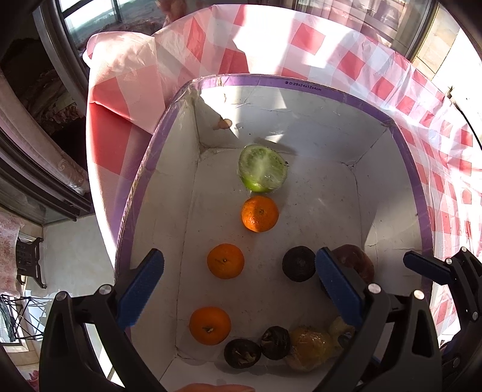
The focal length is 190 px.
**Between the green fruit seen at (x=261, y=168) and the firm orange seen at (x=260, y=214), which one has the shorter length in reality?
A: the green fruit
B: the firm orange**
B

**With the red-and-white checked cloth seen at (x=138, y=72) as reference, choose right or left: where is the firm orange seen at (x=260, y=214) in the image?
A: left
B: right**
B

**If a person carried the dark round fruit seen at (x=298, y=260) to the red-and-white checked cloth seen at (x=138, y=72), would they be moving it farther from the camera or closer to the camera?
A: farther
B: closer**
B

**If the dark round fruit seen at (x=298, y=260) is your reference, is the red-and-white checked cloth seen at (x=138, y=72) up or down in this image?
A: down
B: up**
B

